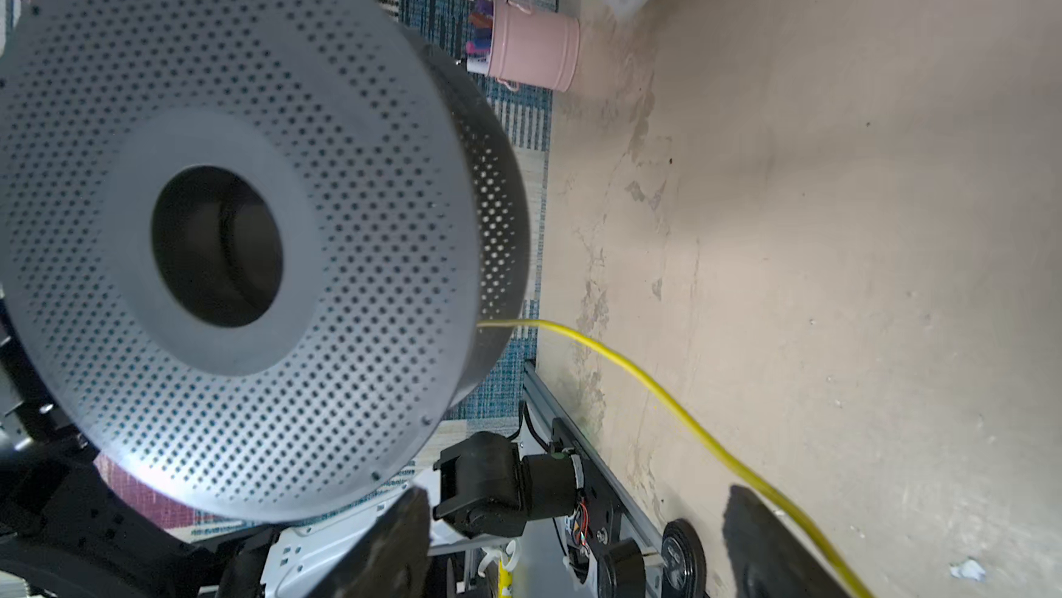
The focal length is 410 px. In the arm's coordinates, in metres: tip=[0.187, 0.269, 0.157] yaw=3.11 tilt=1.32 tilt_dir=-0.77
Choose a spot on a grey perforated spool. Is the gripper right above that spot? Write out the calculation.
Grey perforated spool: at (204, 67)
Spot straight below the gripper: (967, 469)
Gap right in the picture ≈ -0.048 m
Gap up in the picture ≈ 0.121 m
Picture right, in the arm's axes = (cos(yaw), sin(yaw)) = (cos(3.11), sin(3.11)) = (-1.000, 0.032)
Picture up, in the arm's axes = (-sin(yaw), cos(yaw)) = (-0.032, -1.000)
Move = gap right × picture right + gap up × picture up = -0.048 × (-1.000, 0.032) + 0.121 × (-0.032, -1.000) = (0.044, -0.123) m
Target = tip + move = (0.187, 0.269) + (0.044, -0.123) = (0.231, 0.146) m
Length of the move = √(0.044² + (-0.123)²) = 0.131 m
Lined up (within 0.02 m)? 0.131 ≥ 0.02, so no
